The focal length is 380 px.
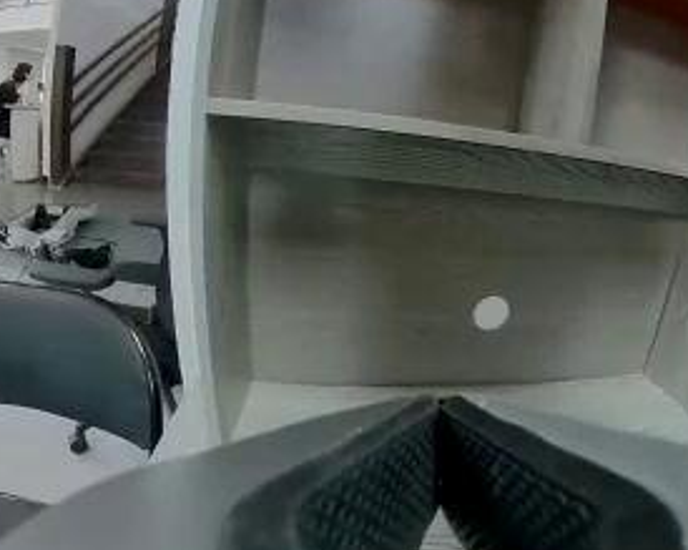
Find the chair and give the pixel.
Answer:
[43, 372]

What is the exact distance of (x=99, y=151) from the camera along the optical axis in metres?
3.551

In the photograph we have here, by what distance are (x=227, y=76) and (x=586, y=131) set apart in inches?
12.13

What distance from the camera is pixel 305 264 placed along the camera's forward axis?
452 mm

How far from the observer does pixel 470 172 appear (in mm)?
390

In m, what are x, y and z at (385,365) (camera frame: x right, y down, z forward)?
(0.052, 0.121, 0.504)

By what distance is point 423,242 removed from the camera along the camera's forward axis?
0.437 metres

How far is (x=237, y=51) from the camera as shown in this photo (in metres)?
0.302

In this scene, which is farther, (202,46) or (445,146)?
(445,146)

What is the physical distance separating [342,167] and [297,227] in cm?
8.7

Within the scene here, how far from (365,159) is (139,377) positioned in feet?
1.380

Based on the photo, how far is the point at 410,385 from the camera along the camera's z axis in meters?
0.514

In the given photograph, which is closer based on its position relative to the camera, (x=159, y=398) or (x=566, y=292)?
(x=566, y=292)

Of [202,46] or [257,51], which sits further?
[257,51]

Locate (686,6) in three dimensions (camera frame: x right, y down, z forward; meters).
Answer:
(0.389, -0.312, 0.254)

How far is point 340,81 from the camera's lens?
1.221 feet

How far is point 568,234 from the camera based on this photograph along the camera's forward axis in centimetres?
42.4

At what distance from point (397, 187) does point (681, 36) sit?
0.447 meters
